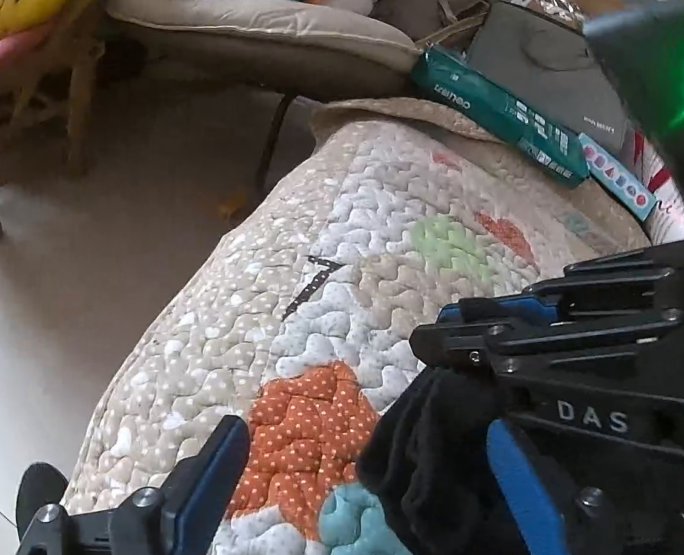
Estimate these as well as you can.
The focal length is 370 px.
What's the z-distance of the spot at pixel (478,187) from the camera, in centimetres? Roughly is fine. Say it as you would aloud.
Answer:
forty-four centimetres
Tell me how far into the scene the quilt @ (372,252) sits, measured from the camera. (in centimetres) Roughly is fine. Say it as you would aloud.
Answer:
twenty-eight centimetres
